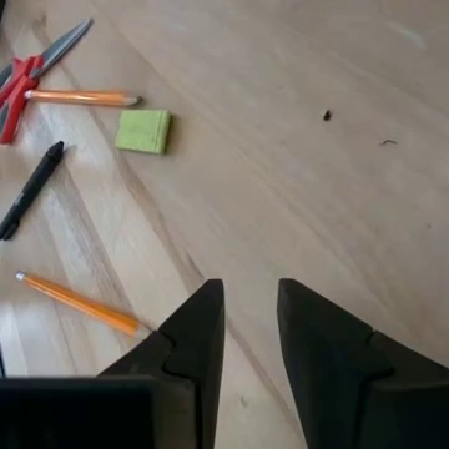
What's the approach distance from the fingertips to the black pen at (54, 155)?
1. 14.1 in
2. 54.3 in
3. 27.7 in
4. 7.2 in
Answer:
4
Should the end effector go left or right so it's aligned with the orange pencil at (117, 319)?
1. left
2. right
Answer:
1
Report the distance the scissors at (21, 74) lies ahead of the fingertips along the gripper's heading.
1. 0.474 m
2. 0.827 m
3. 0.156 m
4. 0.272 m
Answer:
4
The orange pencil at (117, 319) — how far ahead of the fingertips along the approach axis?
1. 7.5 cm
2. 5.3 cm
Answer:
1
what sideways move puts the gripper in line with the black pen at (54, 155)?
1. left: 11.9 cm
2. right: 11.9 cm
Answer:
1
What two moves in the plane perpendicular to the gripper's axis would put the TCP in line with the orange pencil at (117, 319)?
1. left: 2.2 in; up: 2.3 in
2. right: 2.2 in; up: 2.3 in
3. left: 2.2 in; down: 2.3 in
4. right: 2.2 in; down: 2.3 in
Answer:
3
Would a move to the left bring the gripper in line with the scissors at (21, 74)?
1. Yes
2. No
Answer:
1
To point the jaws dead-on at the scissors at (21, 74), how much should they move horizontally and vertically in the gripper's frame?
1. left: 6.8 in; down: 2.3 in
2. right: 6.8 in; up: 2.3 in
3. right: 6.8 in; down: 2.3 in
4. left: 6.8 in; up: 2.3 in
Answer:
4
